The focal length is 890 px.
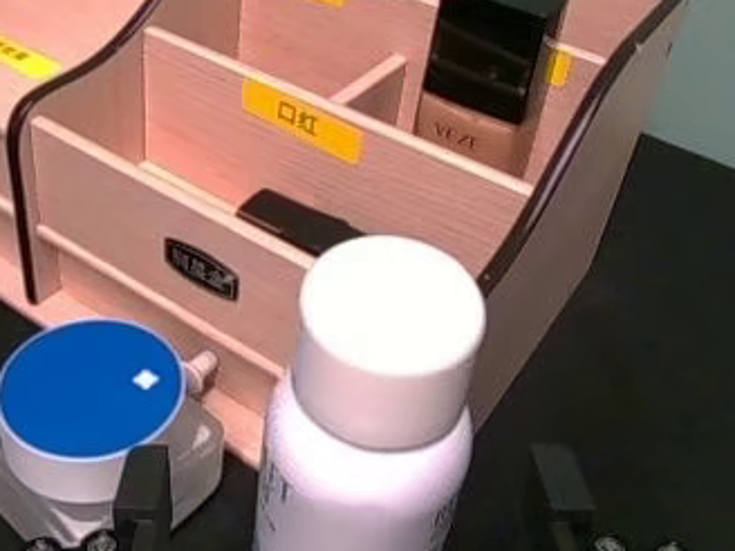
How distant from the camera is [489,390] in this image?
31.1 centimetres

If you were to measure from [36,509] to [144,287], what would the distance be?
0.274 feet

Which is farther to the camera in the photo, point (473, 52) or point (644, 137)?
point (644, 137)

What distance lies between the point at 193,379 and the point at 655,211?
26.4 cm

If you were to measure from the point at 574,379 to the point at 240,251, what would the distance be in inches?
6.31

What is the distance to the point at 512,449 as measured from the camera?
329mm

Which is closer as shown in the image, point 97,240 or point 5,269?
point 97,240

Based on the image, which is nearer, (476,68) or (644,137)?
(476,68)

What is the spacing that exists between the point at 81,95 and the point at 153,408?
0.124 metres

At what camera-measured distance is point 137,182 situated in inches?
10.69

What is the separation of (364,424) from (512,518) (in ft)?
0.535

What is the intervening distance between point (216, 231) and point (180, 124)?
0.280ft

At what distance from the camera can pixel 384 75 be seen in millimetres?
323

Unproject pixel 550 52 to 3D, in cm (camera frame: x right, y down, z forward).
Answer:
(6.0, -7.4, 29.0)

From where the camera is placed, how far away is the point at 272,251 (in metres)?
0.254

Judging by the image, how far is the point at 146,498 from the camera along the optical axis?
148 millimetres

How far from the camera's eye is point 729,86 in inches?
19.32

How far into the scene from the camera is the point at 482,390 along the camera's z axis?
0.301m

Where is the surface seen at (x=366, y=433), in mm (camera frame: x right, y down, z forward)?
(0, 28, 163)

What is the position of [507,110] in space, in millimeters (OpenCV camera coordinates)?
(46, -55, 291)

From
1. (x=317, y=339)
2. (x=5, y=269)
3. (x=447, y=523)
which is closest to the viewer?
(x=317, y=339)

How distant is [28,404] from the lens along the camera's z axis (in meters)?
0.244

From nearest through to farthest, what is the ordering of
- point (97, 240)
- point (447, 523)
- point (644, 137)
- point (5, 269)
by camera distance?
point (447, 523)
point (97, 240)
point (5, 269)
point (644, 137)
